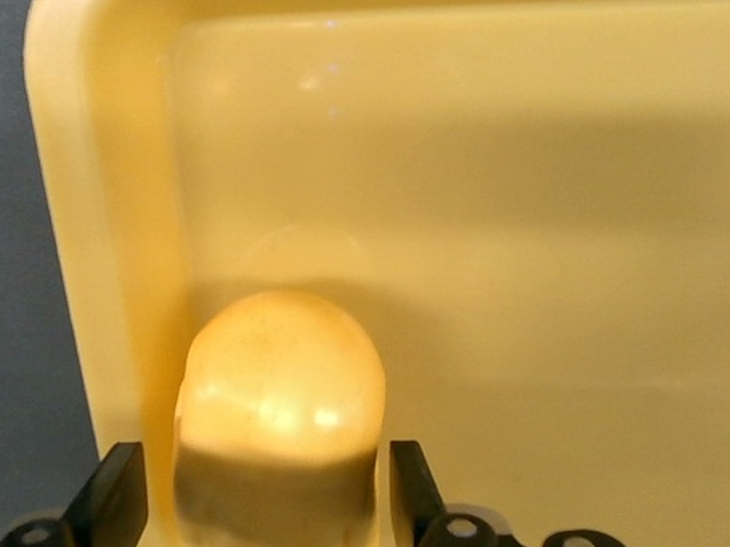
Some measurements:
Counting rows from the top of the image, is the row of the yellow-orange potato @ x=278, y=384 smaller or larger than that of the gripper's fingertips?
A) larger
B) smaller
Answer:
B)
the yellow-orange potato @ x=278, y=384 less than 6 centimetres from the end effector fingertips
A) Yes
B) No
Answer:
A)
